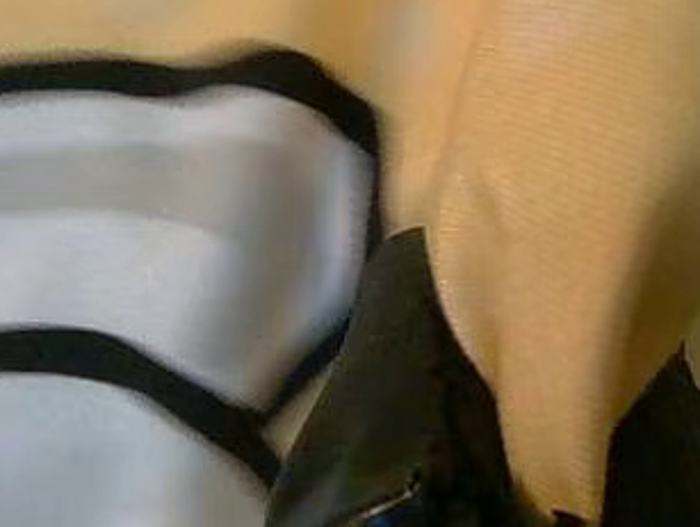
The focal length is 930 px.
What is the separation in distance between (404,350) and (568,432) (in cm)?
1.3

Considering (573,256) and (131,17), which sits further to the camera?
(131,17)

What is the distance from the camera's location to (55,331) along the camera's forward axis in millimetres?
121

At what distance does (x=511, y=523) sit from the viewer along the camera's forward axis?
0.208 feet

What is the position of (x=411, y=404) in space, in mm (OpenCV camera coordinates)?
(4, 10, 63)

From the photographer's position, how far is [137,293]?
0.12 meters

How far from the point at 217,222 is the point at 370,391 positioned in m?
0.05

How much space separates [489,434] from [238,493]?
0.191 feet

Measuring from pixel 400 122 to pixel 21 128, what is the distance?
53mm

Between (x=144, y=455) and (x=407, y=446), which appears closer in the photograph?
(x=407, y=446)

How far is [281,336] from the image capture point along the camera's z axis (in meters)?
0.11

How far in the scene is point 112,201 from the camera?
0.394ft

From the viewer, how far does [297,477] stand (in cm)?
6.6

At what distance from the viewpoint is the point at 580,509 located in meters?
0.06

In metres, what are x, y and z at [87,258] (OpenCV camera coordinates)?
(-0.033, -0.001, 0.120)

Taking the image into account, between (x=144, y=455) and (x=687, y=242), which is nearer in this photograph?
(x=687, y=242)

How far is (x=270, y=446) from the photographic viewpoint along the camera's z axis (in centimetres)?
11.7

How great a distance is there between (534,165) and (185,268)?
2.43 inches

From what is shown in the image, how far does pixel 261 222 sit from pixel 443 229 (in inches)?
1.92

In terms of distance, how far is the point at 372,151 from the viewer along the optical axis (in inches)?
4.46

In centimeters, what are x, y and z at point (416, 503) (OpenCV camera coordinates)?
(0.4, 1.5, 6.0)
